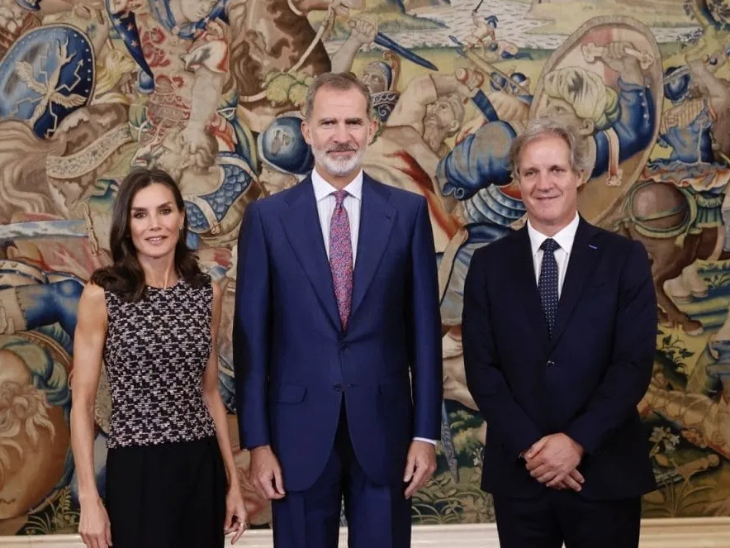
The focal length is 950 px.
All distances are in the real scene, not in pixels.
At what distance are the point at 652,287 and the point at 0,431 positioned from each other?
2.80 meters

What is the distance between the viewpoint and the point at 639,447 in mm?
2667

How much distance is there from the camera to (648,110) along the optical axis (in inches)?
163

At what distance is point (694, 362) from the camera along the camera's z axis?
13.8 feet

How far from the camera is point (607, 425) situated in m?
2.55

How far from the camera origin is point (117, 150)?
404 centimetres

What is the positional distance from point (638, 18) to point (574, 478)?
2373 millimetres

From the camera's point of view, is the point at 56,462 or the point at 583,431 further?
the point at 56,462

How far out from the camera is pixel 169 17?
4.03m

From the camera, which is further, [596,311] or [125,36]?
[125,36]

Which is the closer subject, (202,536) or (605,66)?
(202,536)

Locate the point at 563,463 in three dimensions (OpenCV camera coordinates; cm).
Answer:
(53, 50, 253)

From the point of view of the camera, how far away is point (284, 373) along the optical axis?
8.42ft

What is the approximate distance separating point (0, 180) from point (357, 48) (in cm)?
162

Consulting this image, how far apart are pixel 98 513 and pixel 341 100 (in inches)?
49.7

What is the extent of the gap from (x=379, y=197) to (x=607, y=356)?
0.78 m

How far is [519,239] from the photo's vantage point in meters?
2.78

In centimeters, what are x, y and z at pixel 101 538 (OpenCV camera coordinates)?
(-68, 69, 246)

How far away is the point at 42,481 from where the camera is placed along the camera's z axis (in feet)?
13.4

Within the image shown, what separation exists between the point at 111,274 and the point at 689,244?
8.78 ft

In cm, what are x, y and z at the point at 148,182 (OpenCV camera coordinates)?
(-59, -25, 257)
